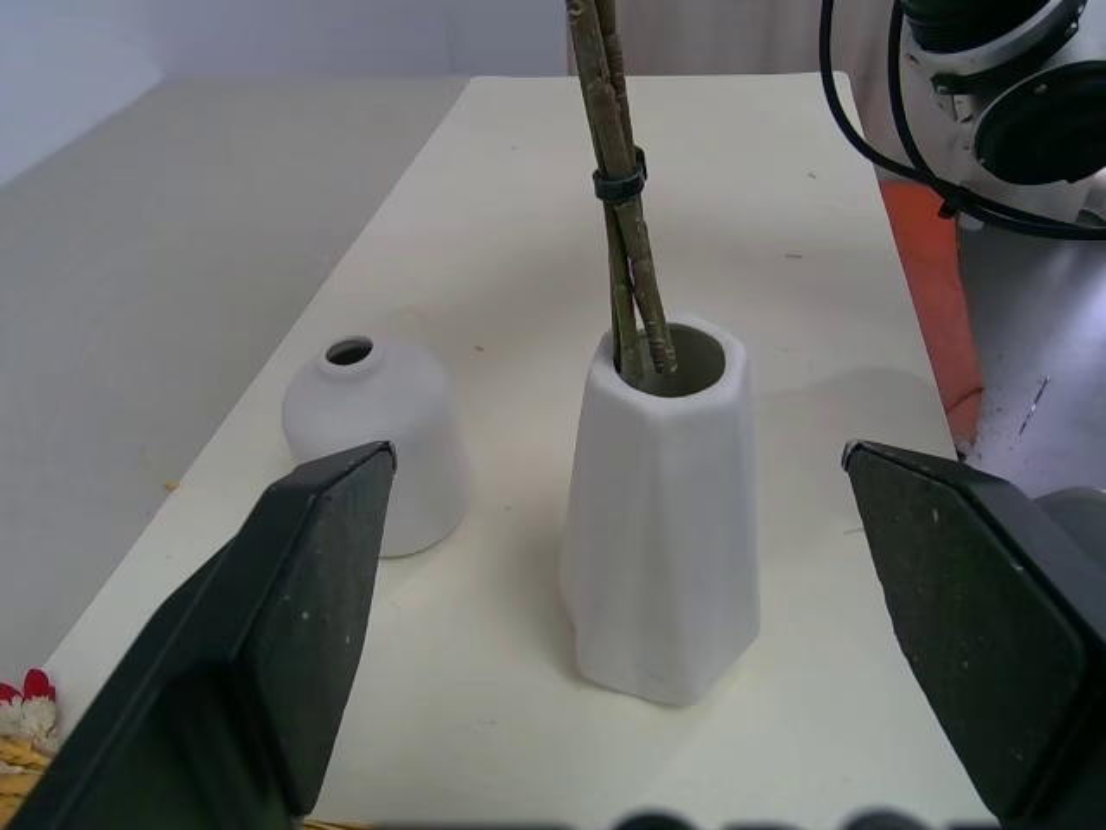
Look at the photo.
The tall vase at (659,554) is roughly 2.2 in across.
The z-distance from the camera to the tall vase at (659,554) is 7.8 in.
